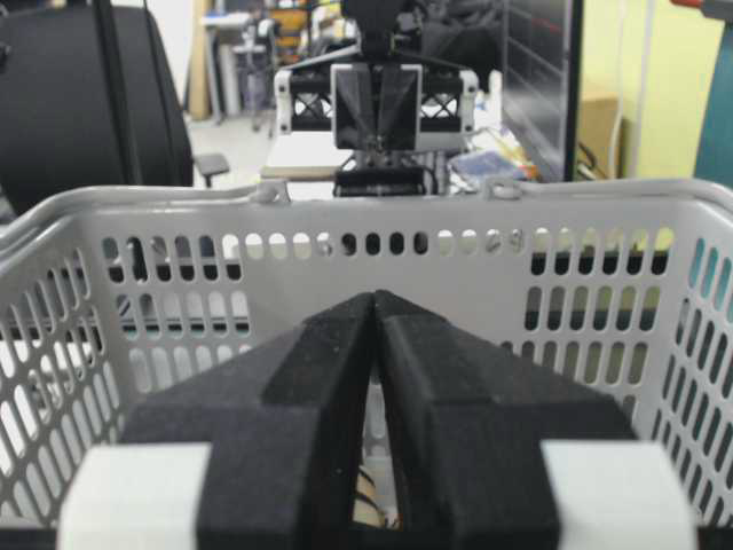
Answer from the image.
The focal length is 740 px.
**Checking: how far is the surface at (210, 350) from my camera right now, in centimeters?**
42.6

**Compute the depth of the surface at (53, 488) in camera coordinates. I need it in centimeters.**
34.5

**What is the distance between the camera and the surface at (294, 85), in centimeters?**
49.1

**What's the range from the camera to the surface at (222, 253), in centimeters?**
39.6

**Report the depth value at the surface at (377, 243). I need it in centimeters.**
39.6

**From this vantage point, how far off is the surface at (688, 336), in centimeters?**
37.7

